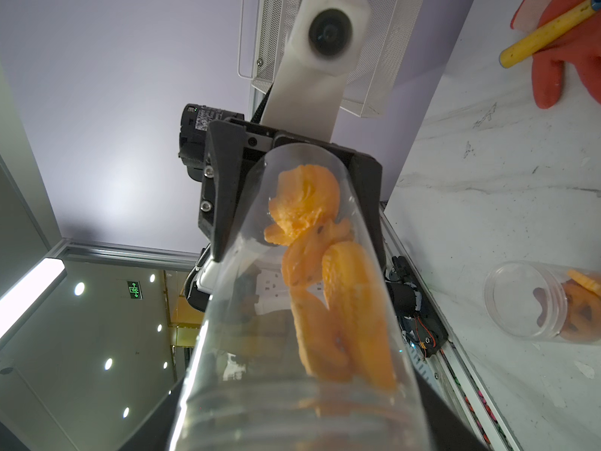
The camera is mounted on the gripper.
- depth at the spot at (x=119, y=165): 66 centimeters
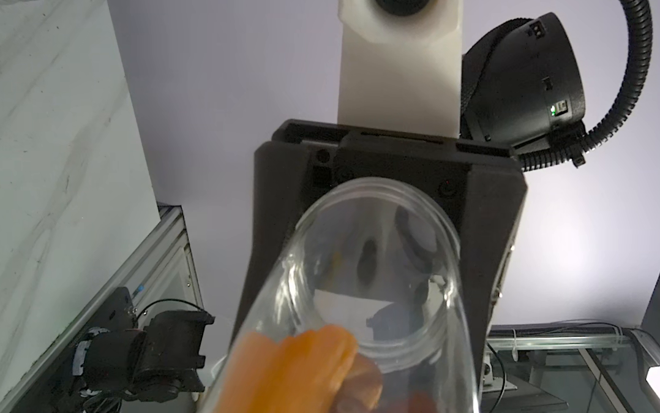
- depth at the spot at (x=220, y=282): 85 centimeters
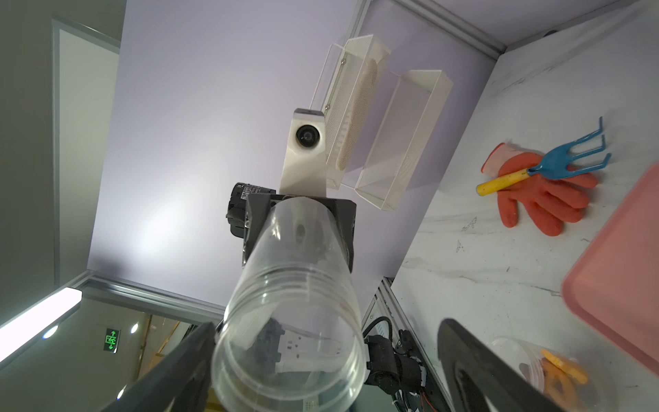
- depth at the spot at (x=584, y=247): 33 centimeters
